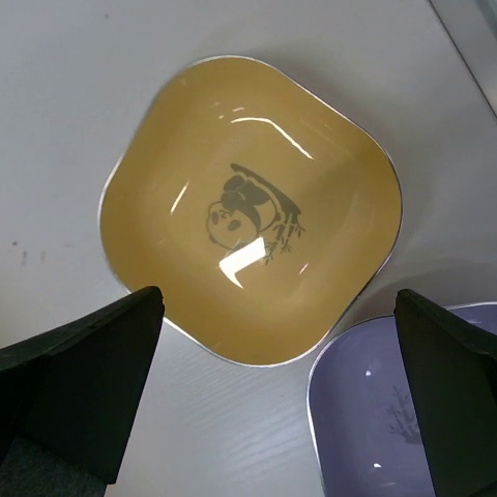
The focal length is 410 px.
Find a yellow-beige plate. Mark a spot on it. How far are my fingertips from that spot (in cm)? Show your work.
Where the fingertips would meet: at (276, 297), depth ≈ 14.9 cm
Yellow-beige plate: at (253, 202), depth ≈ 24.1 cm
Ahead = object depth - fingertip depth = 24.1 - 14.9 = 9.2 cm
Right of the fingertips ≈ -1.8 cm
Down from the fingertips ≈ -4.5 cm
Distance = √(ahead² + right² + down²) = √(9.2² + (-1.8)² + (-4.5)²) = 10.4 cm
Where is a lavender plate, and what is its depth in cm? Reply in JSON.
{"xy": [364, 430], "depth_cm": 25.4}
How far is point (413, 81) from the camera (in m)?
0.221
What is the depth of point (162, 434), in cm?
27.6
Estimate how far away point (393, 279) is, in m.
0.238
